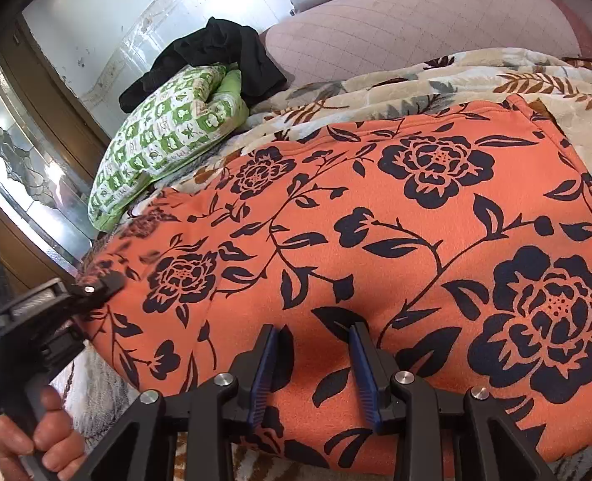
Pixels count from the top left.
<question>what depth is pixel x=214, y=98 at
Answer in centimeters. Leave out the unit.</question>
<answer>46.6</answer>
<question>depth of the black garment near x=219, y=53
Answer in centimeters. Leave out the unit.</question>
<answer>48.5</answer>
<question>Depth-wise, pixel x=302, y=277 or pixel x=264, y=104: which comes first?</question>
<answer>pixel x=302, y=277</answer>
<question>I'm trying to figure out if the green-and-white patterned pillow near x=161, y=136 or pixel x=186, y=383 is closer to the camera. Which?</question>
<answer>pixel x=186, y=383</answer>
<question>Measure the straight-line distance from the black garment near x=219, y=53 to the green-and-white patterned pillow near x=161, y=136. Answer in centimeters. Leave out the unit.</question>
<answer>26.4</answer>
